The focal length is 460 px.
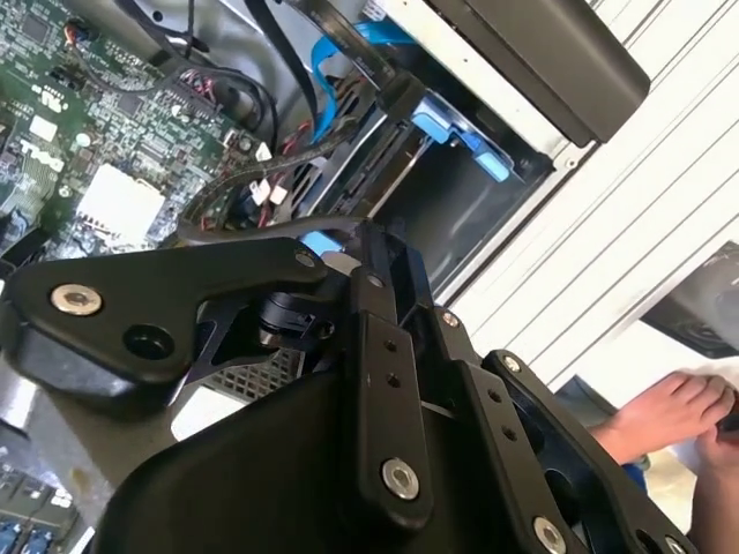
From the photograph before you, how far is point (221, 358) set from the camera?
0.100 meters

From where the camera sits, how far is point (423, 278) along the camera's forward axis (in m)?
0.143

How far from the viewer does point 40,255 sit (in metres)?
0.330

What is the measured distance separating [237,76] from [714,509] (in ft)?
2.712

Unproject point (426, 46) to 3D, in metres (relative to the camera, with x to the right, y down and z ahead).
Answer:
(0.020, -0.079, 0.158)

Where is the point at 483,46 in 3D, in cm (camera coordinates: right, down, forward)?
(4.1, -8.1, 16.0)

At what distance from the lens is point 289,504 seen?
6.3 centimetres

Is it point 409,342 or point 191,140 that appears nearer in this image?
point 409,342

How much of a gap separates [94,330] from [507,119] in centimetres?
15.7

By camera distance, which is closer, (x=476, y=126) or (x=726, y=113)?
(x=476, y=126)

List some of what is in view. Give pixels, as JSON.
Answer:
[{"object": "blue flat cable", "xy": [320, 51]}]

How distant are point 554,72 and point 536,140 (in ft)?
0.082

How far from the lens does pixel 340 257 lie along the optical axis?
13.1cm

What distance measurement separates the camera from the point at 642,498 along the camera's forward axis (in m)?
0.090

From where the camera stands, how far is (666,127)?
1.160 feet

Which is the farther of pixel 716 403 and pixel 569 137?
pixel 716 403

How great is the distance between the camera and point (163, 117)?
29.8 centimetres

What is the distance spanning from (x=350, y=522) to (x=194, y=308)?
0.044m
